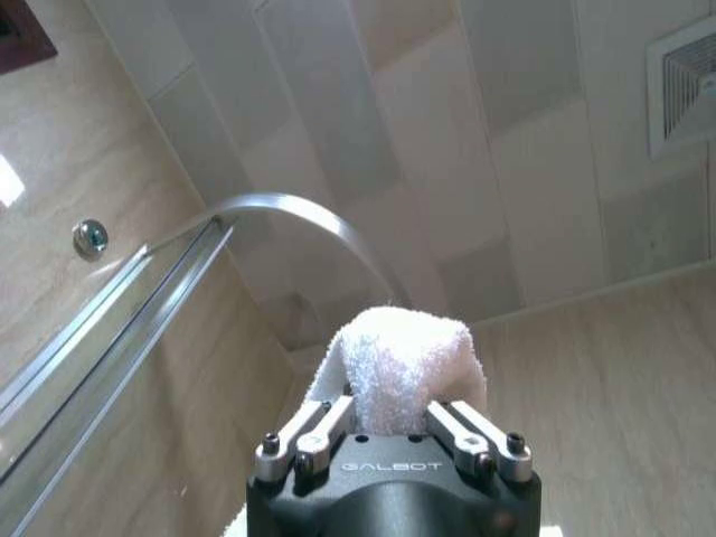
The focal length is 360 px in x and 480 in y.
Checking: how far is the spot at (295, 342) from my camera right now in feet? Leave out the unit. 4.7
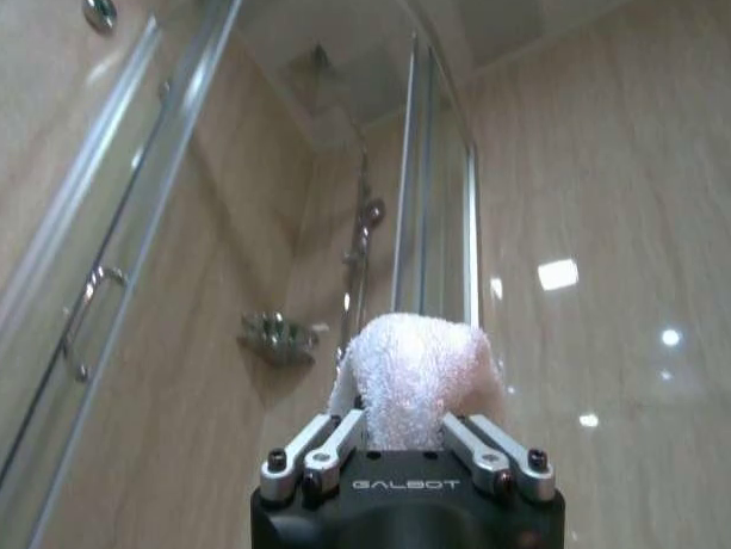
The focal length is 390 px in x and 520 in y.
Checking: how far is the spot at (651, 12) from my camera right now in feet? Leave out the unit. 4.4
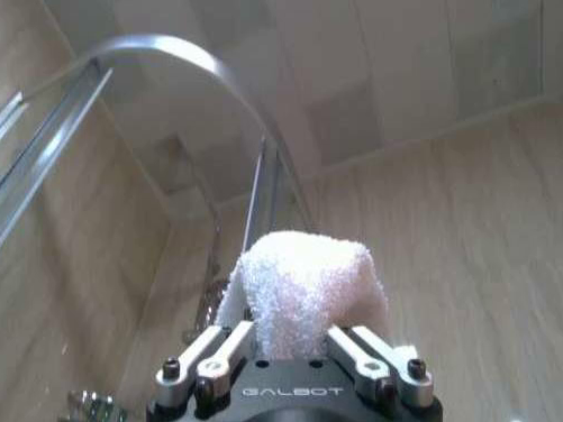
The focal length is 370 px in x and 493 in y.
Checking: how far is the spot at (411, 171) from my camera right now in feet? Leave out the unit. 5.1
